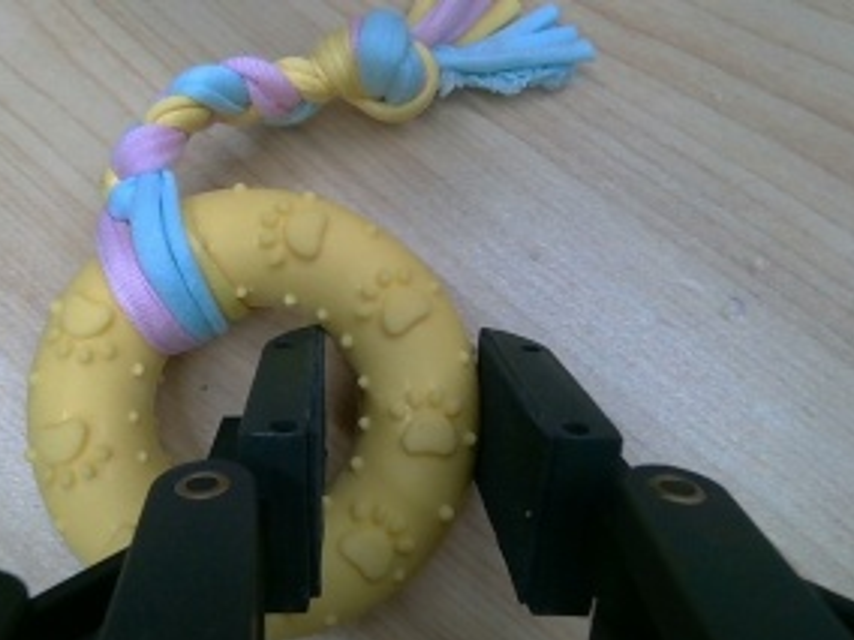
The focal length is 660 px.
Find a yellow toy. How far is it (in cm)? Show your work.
Location: (224, 253)
Opposite edges: (96, 233), (466, 339)
Span in pixels = √((466 − 96)² + (339 − 233)²) = 385 px
Physical span ≈ 5.7 cm
Distance = focal length × physical span / span in pixels = 660 × 5.7 / 385 = 9.8 cm
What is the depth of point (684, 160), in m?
0.12
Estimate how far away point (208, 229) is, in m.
0.10
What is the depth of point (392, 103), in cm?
11.7
